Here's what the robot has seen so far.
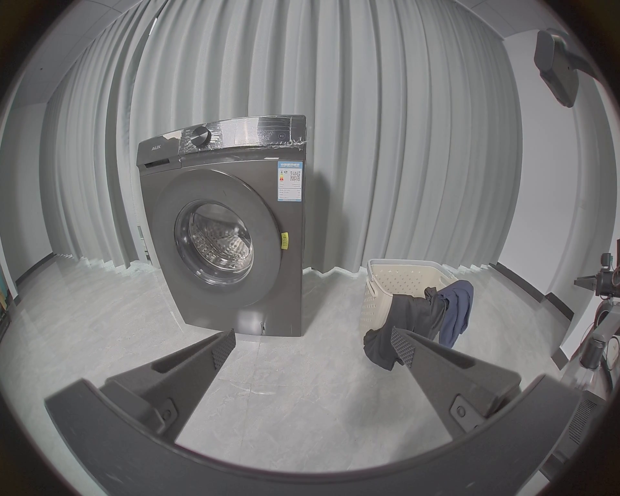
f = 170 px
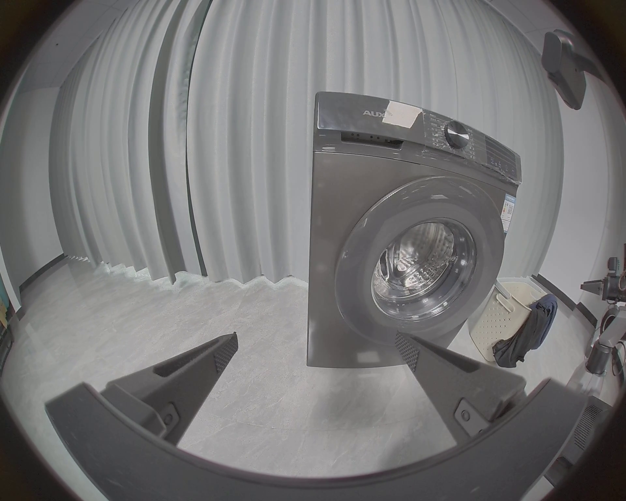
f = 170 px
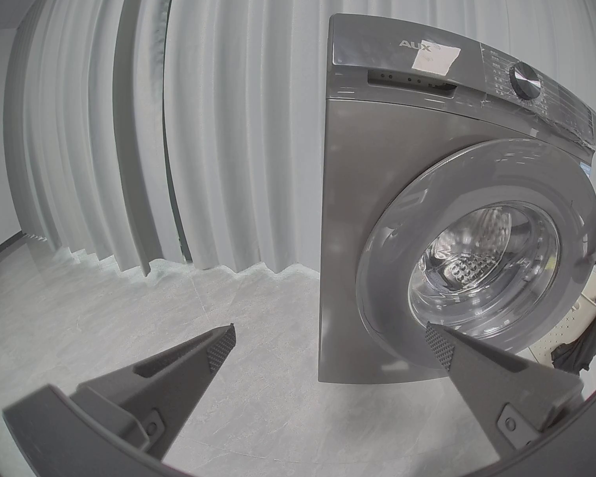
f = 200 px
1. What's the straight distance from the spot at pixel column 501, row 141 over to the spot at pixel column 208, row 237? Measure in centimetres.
112.0 cm
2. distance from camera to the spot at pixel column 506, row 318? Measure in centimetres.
29.9 cm
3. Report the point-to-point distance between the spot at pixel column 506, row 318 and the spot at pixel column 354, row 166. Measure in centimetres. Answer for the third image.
47.6 cm
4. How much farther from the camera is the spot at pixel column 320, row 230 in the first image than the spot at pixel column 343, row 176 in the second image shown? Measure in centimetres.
79.1 cm
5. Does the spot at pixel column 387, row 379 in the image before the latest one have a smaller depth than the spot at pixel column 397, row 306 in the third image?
nope
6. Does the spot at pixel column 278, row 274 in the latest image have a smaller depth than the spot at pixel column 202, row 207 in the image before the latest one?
nope
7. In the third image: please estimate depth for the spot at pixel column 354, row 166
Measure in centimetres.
25.8 cm
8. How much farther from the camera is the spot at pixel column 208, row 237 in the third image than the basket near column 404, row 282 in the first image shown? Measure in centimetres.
28.1 cm
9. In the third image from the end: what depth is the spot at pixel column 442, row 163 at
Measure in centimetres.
91.3 cm
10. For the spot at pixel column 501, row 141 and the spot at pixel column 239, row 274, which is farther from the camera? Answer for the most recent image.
the spot at pixel column 239, row 274
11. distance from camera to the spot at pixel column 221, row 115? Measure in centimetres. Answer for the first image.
76.3 cm
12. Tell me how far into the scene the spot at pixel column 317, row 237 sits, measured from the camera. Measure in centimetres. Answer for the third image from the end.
113.1 cm
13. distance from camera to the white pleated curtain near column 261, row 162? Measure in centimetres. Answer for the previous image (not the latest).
78.7 cm
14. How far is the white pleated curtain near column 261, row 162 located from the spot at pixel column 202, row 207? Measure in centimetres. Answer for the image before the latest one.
43.0 cm
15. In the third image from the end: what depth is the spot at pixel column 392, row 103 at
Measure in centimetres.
77.4 cm
